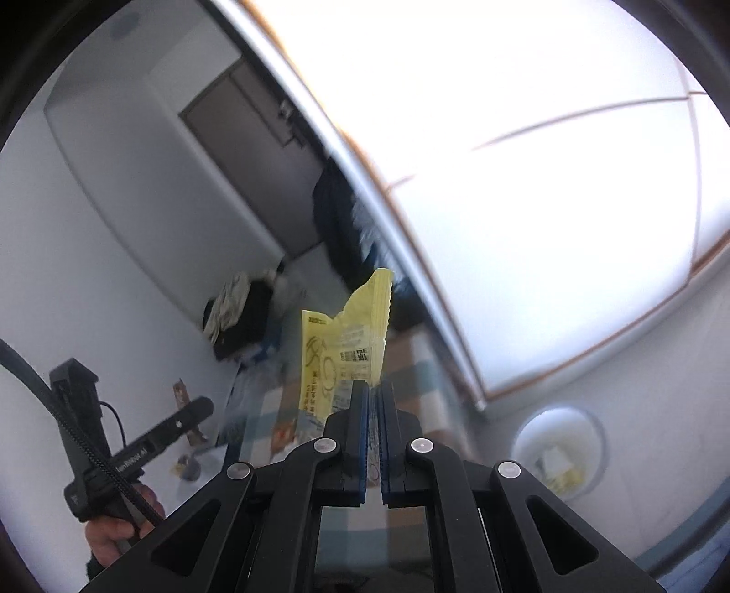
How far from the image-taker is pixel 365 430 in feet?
0.298

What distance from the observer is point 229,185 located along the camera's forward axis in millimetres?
2213

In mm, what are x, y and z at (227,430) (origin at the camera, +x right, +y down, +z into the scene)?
(-696, 548, 1146)

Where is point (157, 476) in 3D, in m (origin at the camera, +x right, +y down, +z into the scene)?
(-0.936, 0.697, 0.803)

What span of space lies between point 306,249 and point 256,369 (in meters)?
1.665

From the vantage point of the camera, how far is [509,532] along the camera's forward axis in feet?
0.151

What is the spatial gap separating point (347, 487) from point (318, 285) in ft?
6.473

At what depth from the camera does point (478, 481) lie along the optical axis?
2.59 inches

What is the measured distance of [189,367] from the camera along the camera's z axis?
126.8cm

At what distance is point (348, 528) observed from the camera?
0.319 metres

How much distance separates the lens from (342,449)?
81 millimetres

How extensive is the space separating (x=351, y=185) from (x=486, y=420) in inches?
27.36

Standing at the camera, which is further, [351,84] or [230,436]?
[230,436]

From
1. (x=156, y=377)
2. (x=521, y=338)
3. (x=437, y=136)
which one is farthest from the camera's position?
(x=156, y=377)

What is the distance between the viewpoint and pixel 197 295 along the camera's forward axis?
154.9cm

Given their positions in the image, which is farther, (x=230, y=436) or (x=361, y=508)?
(x=230, y=436)

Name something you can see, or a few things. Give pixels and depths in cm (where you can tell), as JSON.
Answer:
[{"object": "bronze wrapper", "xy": [180, 392]}, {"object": "white round bin", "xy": [559, 452], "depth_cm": 51.1}]

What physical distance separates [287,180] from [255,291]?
4.308 feet
